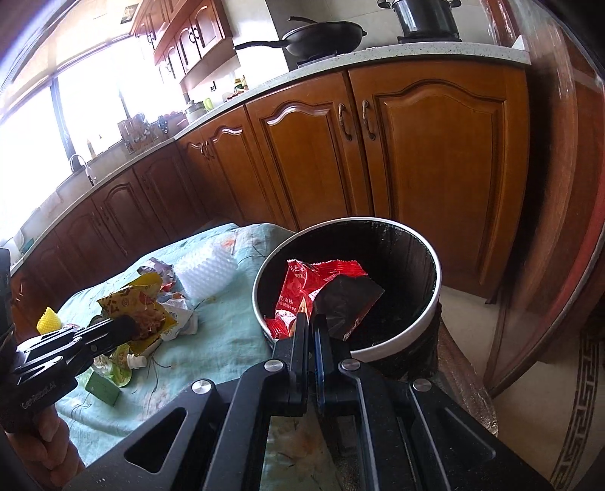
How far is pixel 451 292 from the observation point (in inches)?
28.06

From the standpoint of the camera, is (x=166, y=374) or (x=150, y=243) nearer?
(x=166, y=374)

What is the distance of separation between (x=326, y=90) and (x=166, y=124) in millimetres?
1691

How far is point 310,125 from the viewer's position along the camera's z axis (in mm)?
646

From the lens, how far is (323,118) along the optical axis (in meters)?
0.601

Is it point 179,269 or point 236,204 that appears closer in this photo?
point 179,269

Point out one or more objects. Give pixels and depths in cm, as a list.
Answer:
- white-rimmed bin (401, 346): 17.0 cm
- red snack wrapper (296, 286): 15.4 cm

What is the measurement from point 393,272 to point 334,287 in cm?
21.1

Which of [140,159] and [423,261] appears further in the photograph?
[140,159]

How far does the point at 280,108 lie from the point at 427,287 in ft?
2.362

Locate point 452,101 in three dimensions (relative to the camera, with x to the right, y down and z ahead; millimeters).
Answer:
(325, -353, 357)

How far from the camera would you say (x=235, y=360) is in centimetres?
20.7

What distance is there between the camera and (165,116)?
1.430 metres

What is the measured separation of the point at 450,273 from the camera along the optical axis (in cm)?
66.8

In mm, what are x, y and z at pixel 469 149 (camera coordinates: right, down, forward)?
(384, -258, 407)

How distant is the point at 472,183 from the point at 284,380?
0.615m

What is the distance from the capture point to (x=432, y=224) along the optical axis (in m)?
0.615

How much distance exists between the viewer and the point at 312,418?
0.191 m
